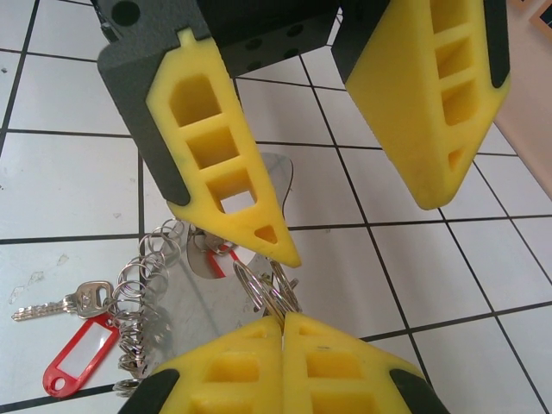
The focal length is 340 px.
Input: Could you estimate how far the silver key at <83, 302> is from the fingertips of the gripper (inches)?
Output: Distance is 6.9 inches.
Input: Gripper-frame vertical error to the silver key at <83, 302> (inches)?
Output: Move 3.0 inches down.
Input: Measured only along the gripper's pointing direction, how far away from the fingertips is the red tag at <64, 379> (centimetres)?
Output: 6.0 centimetres from the fingertips.
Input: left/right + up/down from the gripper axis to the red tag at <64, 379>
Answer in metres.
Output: You'd move 0.122 metres to the left and 0.098 metres down.
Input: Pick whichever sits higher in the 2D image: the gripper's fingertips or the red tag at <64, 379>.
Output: In the 2D image, the gripper's fingertips appear higher than the red tag at <64, 379>.
